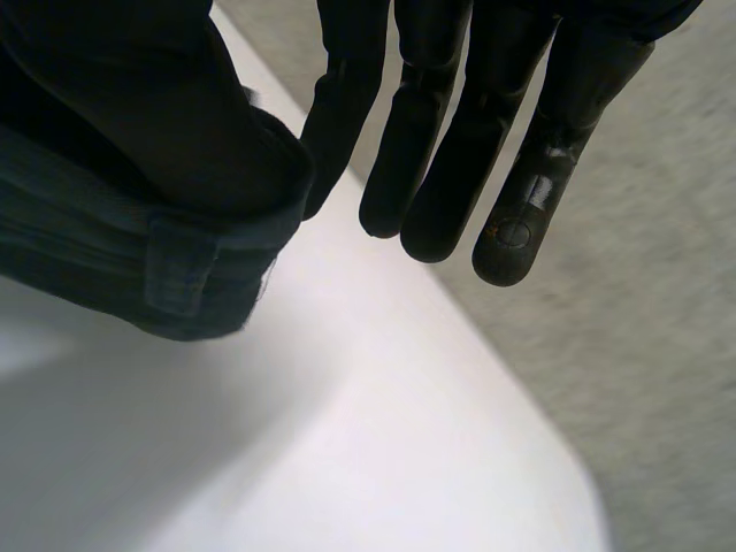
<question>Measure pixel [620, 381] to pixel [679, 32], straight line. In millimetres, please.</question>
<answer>420 mm</answer>
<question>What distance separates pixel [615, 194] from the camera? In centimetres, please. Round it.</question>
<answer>55 cm</answer>
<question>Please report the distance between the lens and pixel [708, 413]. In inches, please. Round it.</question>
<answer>22 in</answer>
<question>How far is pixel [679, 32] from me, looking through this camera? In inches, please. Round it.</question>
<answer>20 in</answer>
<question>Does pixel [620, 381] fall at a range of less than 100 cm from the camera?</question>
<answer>yes</answer>
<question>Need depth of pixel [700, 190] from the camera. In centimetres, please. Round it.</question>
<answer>52 cm</answer>
